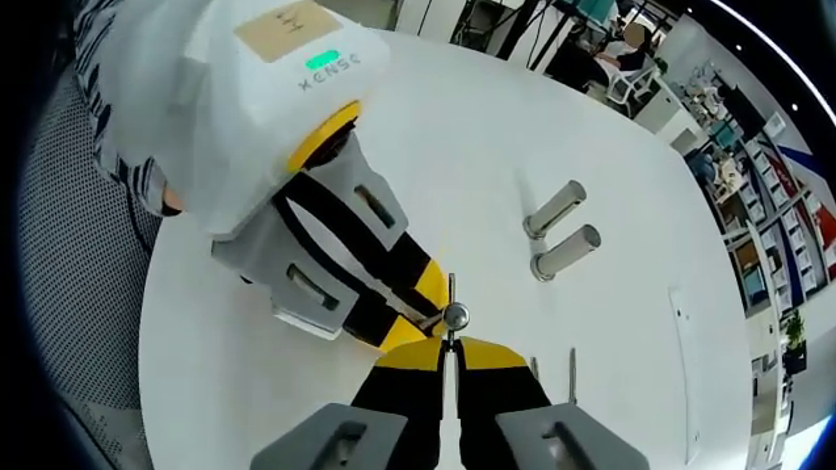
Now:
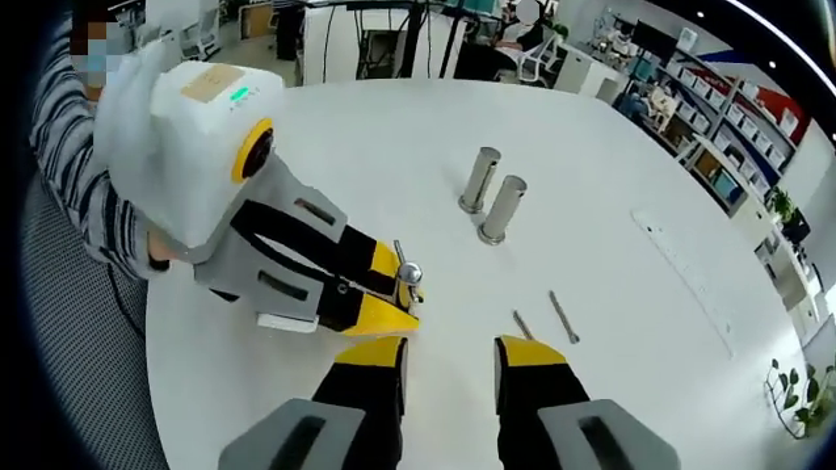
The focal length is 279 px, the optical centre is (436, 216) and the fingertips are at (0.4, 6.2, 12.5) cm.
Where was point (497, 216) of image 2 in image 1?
[558, 256]
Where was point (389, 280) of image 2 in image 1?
[429, 305]
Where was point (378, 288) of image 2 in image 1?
[418, 306]
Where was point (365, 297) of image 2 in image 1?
[398, 319]
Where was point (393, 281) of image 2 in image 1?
[433, 309]
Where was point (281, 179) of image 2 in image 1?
[348, 157]
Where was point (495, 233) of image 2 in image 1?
[548, 270]
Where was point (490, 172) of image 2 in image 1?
[569, 208]
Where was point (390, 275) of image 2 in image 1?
[432, 300]
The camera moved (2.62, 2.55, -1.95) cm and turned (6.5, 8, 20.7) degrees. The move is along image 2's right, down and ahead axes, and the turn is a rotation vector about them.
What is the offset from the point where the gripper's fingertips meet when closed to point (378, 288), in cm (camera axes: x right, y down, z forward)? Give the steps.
In image 1: (418, 306)
Lens distortion: small
With the camera's turn undone = (418, 306) rotated by (-6.5, -8, -20.7) degrees = (418, 351)
Shift in y = 351 - 288 = 63 px
Pixels from centre = 351 - 216 = 135 px
Depth = (focal length * move down - pixels from centre * move ahead) / shift = (279 * 2.55 - 135 * (-1.95)) / 63 = (711.45 - (-263.25)) / 63 = 974.7 / 63 = 15.5 cm
Right of the camera: about -3.3 cm
Down from the camera: about 4.2 cm
From the fingertips = (right, down, depth) - fingertips = (-3.3, 4.2, 15.5) - (0.4, 6.2, 12.5) = (-3.7, -2.0, 3.0) cm
Between the fingers? no
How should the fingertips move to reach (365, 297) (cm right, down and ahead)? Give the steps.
In image 1: (398, 319)
Lens distortion: small
With the camera's turn undone = (398, 319) rotated by (-6.5, -8, -20.7) degrees = (403, 373)
Shift in y = 373 - 297 = 76 px
Pixels from centre = 373 - 216 = 157 px
Depth = (focal length * move down - pixels from centre * move ahead) / shift = (279 * 2.55 - 157 * (-1.95)) / 76 = (711.45 - (-306.15)) / 76 = 1017.6 / 76 = 13.4 cm
Right of the camera: about -3.6 cm
Down from the camera: about 4.1 cm
From the fingertips = (right, down, depth) - fingertips = (-3.6, 4.1, 13.4) - (0.4, 6.2, 12.5) = (-4.0, -2.1, 0.9) cm
Between the fingers? no
